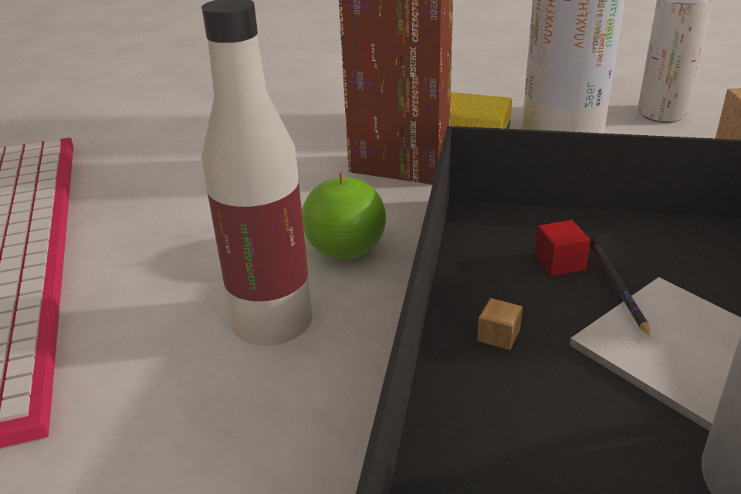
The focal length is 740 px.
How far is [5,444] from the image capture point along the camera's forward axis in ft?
1.487

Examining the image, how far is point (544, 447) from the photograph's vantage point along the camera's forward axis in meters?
0.438

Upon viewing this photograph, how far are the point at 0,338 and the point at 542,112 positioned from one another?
21.38 inches

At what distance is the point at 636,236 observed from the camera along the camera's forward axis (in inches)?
24.43

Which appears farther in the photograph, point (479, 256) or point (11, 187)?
point (11, 187)

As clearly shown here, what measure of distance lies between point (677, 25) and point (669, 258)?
29.0 cm

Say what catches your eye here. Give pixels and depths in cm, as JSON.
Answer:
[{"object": "block", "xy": [562, 248], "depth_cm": 56.4}, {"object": "pencil", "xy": [620, 287], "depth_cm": 54.5}]

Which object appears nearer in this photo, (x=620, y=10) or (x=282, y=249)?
(x=282, y=249)

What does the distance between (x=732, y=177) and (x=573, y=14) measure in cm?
21.2

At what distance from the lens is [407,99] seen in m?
0.673

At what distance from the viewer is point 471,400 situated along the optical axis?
471 millimetres

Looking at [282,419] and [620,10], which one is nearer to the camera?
[282,419]

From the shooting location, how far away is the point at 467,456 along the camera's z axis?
434mm

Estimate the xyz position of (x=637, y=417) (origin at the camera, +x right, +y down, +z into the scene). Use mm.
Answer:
(164, 105, 454)

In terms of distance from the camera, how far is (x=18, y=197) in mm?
686

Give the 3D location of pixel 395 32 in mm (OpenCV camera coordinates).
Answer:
(22, -187, 642)

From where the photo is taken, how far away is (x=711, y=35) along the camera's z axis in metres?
1.044

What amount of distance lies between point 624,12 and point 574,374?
2.738ft
